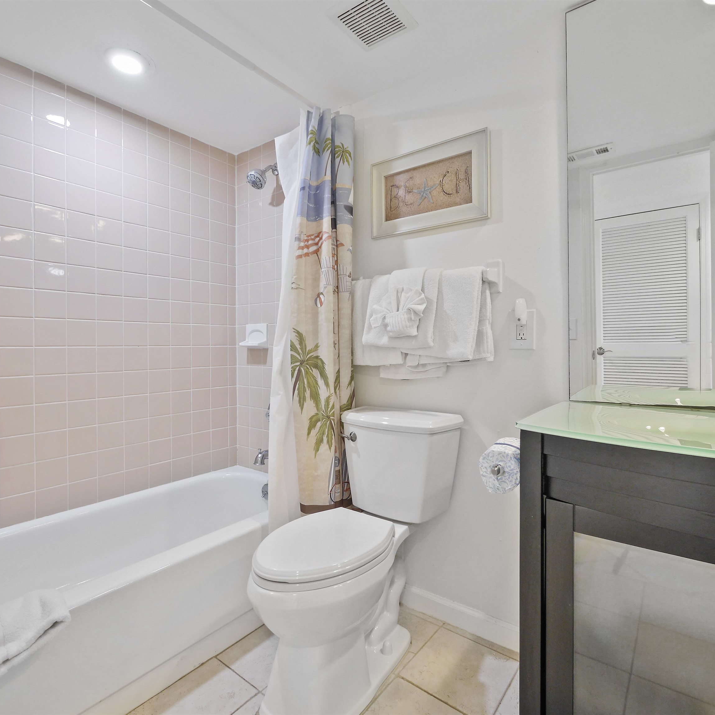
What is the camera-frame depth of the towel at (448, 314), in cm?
135.9
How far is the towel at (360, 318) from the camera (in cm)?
153.7
